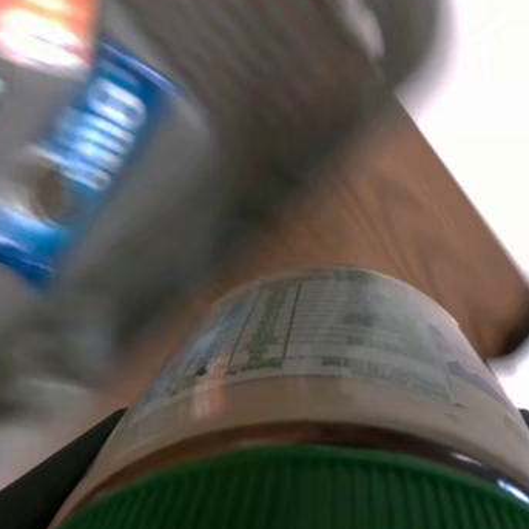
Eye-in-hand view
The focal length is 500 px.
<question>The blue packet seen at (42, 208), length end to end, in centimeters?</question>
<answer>20</answer>
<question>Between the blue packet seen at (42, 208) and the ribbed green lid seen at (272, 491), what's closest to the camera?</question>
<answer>ribbed green lid</answer>
